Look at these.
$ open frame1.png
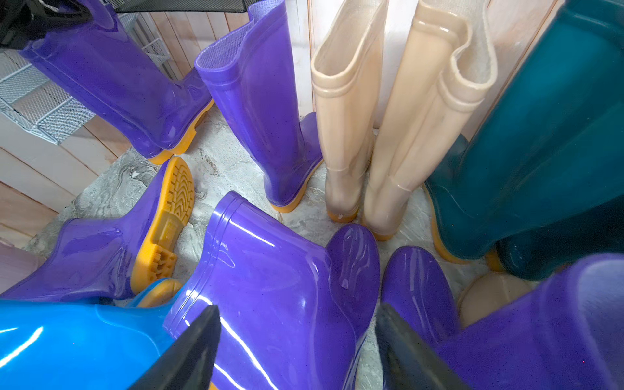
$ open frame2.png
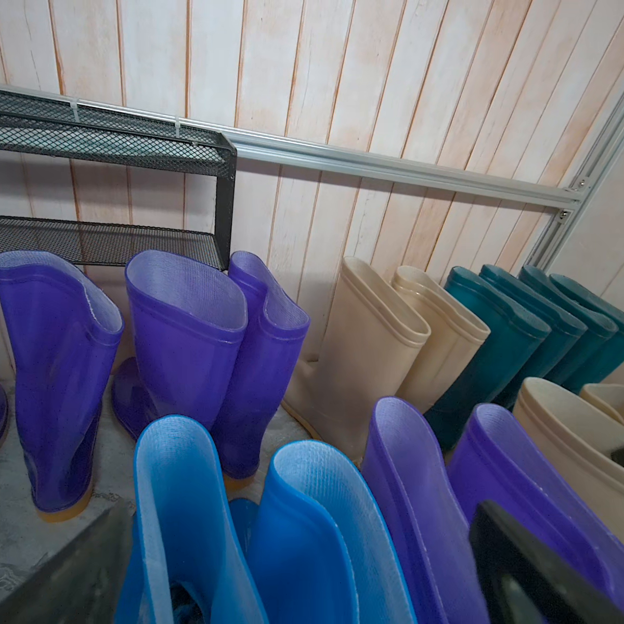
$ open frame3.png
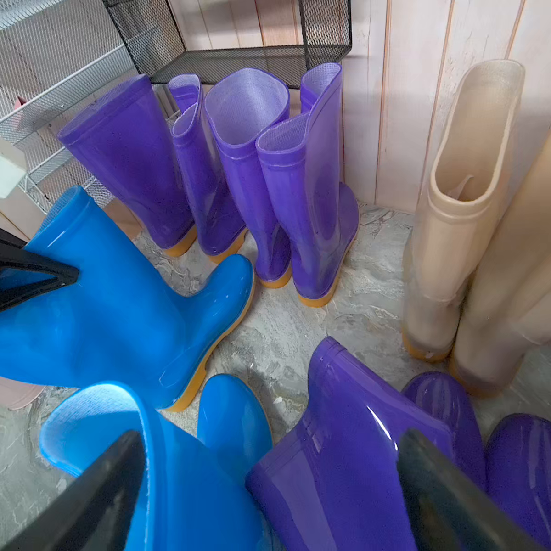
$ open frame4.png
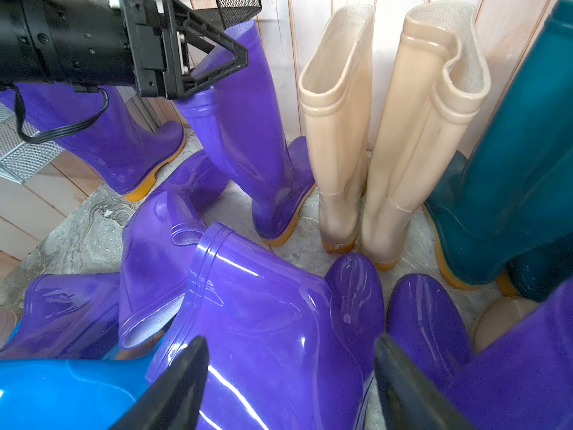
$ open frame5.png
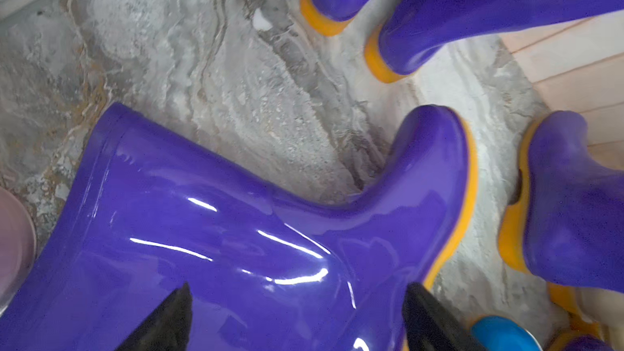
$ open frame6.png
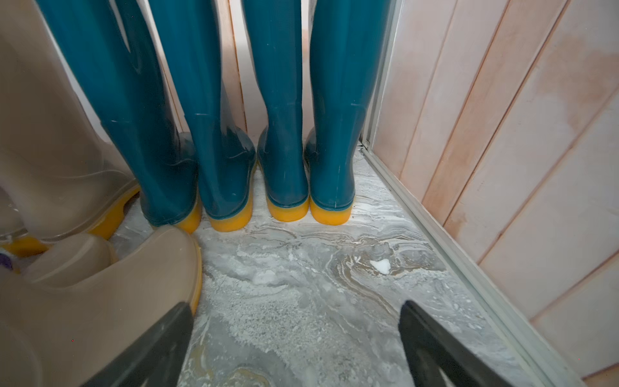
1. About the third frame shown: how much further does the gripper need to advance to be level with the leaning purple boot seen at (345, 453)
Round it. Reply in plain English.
In the gripper's forward direction, the gap from the tips to the leaning purple boot seen at (345, 453) measures 10 centimetres.
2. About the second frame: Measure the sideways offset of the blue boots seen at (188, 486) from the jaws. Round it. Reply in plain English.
The side-to-side move that centers the gripper on the blue boots seen at (188, 486) is 7 centimetres to the left.
